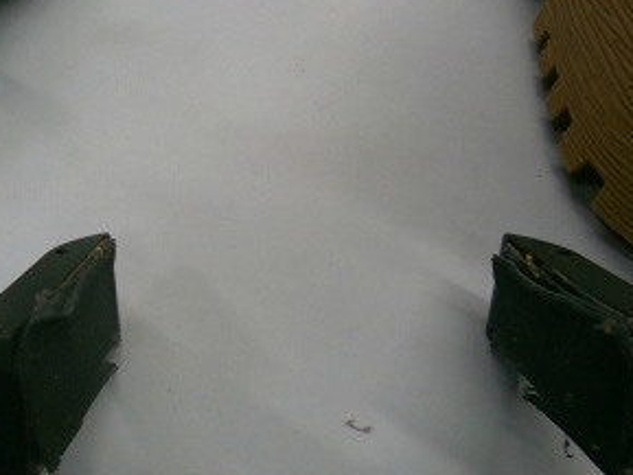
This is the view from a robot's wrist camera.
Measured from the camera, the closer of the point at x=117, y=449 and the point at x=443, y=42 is the point at x=117, y=449.
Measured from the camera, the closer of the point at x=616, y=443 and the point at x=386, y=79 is the point at x=616, y=443.
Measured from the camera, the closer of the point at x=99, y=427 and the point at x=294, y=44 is the point at x=99, y=427.
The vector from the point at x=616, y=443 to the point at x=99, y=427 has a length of 3 inches.
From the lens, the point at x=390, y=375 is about 4 inches away.
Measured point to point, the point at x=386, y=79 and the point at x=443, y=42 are 1 inch apart.
